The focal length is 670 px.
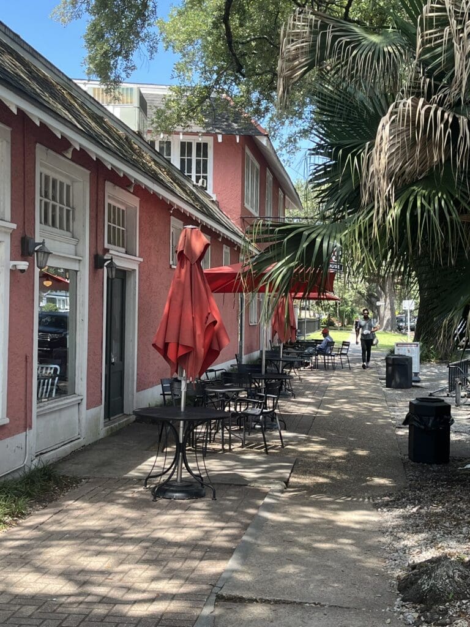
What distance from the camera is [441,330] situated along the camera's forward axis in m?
6.03

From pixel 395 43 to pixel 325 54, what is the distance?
0.68m

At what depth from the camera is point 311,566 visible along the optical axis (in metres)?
4.87

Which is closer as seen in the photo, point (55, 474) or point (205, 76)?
point (55, 474)

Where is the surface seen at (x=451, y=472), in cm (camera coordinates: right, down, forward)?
(257, 188, 792)

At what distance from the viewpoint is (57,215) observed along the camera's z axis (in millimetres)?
8188

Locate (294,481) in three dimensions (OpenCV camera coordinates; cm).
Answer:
(66, 187, 744)

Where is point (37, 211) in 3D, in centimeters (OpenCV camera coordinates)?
(-216, -111, 728)

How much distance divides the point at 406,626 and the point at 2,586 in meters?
2.55

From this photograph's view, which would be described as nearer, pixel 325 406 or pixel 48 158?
pixel 48 158

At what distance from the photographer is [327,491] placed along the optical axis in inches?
279

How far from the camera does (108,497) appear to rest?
257 inches

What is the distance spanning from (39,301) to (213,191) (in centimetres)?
1349

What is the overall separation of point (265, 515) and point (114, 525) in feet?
4.44

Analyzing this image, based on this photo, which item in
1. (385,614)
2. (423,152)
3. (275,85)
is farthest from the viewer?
(275,85)

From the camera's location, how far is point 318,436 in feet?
33.3

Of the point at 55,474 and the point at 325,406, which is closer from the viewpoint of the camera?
the point at 55,474

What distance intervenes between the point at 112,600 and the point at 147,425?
637 cm

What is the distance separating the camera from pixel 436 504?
655 cm

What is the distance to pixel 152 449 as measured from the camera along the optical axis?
8.74 metres

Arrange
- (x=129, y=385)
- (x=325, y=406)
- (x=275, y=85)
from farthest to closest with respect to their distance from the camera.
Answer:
(x=275, y=85)
(x=325, y=406)
(x=129, y=385)

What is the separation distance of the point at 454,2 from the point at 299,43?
1.54m

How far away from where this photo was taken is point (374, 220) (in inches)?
222
